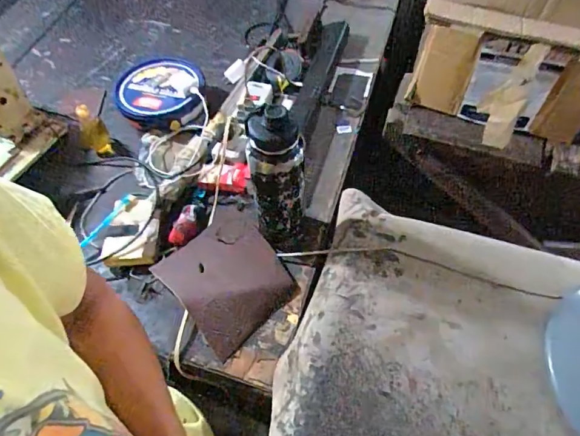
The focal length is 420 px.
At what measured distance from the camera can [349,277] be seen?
0.693 metres

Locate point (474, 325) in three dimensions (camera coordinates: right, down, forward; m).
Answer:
(0.282, 0.164, 0.645)

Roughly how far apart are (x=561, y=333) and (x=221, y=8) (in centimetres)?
123.6

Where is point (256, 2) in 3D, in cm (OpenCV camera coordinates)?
(-10.4, -65.9, 129.3)

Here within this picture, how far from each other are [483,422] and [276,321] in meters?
0.329

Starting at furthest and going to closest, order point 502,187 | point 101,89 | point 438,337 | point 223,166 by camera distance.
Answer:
point 101,89, point 502,187, point 223,166, point 438,337

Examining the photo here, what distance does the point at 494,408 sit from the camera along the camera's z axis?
0.576m

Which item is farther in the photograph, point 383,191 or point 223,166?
point 383,191

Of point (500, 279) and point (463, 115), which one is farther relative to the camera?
point (463, 115)

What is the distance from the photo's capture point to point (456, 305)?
666mm

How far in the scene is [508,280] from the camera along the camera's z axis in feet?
2.254

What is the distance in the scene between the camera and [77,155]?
3.060ft

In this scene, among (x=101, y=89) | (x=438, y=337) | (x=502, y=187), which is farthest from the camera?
(x=101, y=89)

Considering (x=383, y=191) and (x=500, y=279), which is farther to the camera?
(x=383, y=191)

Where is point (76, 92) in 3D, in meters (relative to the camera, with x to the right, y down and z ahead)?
(-0.550, -0.321, 1.087)

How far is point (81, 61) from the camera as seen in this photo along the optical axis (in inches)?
44.74

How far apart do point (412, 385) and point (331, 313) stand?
0.151m

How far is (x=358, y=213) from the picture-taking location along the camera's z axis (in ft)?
2.530

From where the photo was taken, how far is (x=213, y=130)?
91.2cm

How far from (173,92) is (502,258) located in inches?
29.09

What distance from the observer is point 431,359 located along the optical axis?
61.3 centimetres

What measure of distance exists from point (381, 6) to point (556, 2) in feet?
1.843

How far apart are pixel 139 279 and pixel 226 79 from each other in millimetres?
547
